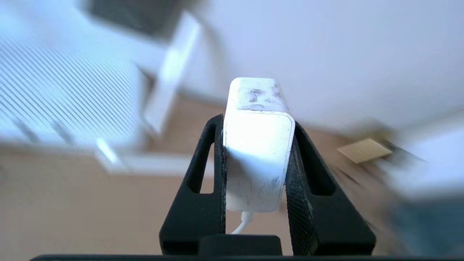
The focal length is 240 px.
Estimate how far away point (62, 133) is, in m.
0.278
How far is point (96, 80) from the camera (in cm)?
30.9
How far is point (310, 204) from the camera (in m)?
0.076
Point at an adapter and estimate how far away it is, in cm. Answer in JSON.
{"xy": [256, 145], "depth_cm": 10.1}
